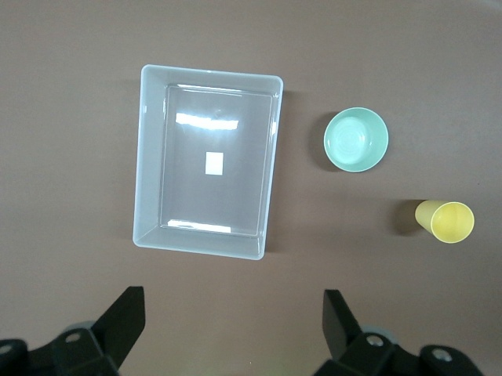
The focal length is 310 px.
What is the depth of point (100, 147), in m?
0.634
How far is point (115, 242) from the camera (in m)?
0.661
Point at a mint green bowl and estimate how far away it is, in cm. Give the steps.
Location: (356, 135)
Opposite edges: (356, 107), (356, 171)
Size in the image = 171 - 107 = 64 px
Actual size ≈ 12.4 cm
Distance from the camera = focal length * actual size / size in the image = 310 * 12.4 / 64 = 60.1 cm
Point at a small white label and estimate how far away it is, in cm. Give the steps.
Location: (213, 158)
Opposite edges: (214, 152), (214, 174)
Size in the image = 174 - 152 = 22 px
Actual size ≈ 4.5 cm
Distance from the camera = focal length * actual size / size in the image = 310 * 4.5 / 22 = 63.4 cm
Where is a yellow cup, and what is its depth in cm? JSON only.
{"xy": [447, 219], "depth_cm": 59.5}
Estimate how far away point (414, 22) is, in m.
0.578
